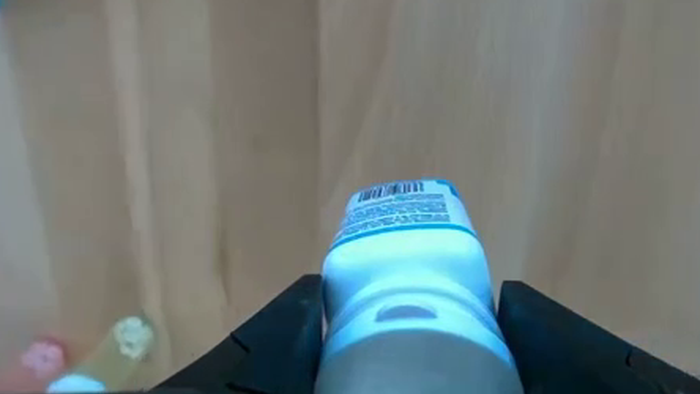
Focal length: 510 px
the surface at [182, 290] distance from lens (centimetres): 27.8
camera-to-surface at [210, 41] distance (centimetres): 23.5
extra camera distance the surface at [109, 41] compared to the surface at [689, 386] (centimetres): 18.0
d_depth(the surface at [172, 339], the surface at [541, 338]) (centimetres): 21.2
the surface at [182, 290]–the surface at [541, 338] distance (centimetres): 23.6
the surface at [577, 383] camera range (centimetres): 6.5
